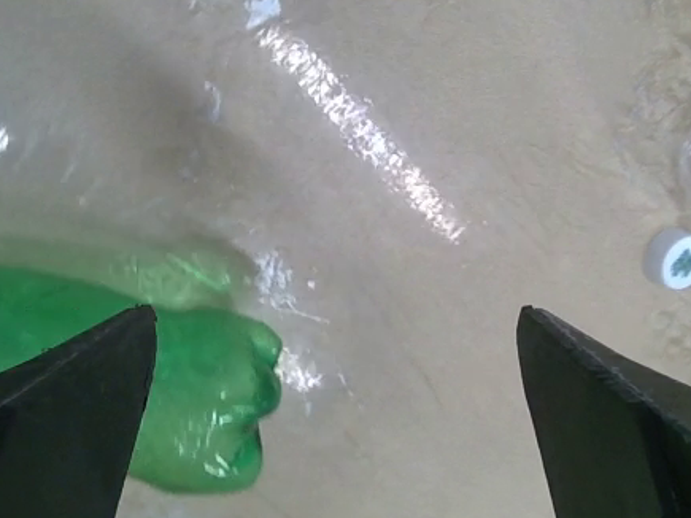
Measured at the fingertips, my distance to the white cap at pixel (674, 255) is 22.4 cm.
